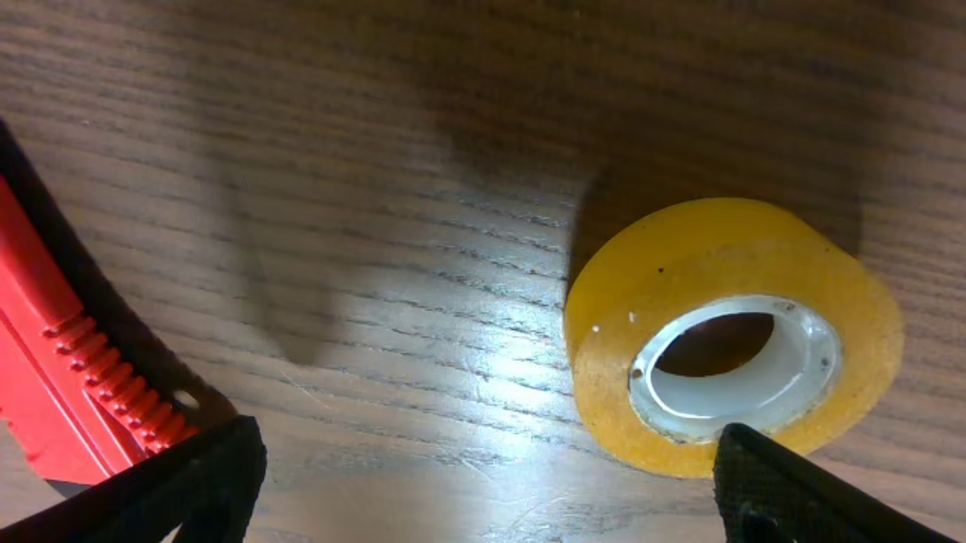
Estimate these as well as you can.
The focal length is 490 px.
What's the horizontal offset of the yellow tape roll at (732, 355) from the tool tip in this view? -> 5.4 cm right.
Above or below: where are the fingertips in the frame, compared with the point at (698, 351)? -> Below.
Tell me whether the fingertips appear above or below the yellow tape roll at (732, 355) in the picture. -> Below.
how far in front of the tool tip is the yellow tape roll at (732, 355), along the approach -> 1.6 cm.
